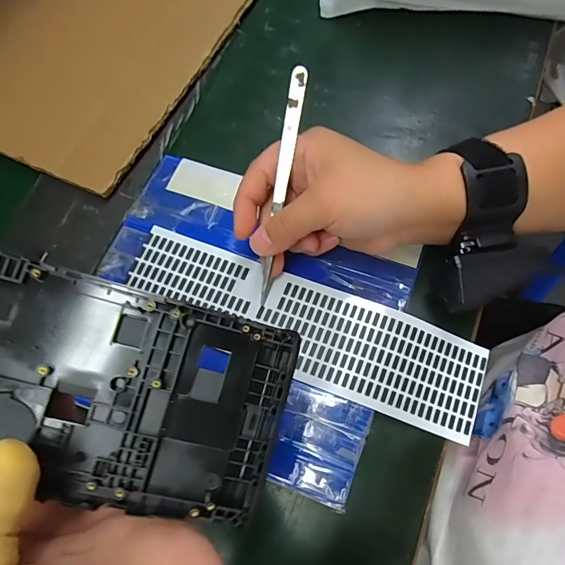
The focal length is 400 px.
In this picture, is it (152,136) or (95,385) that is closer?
(95,385)

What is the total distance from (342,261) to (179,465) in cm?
17.7

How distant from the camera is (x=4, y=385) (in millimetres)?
141

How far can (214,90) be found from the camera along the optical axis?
1.198 feet

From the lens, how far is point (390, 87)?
348 mm

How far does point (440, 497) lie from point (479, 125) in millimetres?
294

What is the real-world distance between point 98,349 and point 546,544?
0.196 m

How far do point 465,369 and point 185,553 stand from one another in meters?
0.196

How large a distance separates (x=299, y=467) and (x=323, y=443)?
0.065ft

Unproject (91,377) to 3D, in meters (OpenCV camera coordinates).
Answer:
(-0.067, 0.035, 0.145)

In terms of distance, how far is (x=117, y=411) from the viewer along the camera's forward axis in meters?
0.143

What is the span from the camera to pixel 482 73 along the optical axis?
35.1 cm

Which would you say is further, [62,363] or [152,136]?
[152,136]

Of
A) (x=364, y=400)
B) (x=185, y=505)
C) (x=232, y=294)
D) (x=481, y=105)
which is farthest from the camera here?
(x=481, y=105)

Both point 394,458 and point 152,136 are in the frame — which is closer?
point 394,458

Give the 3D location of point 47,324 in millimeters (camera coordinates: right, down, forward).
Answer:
(-82, 16, 148)

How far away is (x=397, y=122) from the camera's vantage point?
33.6 centimetres

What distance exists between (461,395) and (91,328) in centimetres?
21.3

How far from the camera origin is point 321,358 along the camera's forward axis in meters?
0.248

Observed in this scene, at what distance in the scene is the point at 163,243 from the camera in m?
0.291

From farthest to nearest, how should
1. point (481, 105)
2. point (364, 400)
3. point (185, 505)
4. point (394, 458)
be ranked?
point (481, 105), point (394, 458), point (364, 400), point (185, 505)

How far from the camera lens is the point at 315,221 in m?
0.224

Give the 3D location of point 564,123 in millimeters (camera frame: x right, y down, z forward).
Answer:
(176, -97, 245)
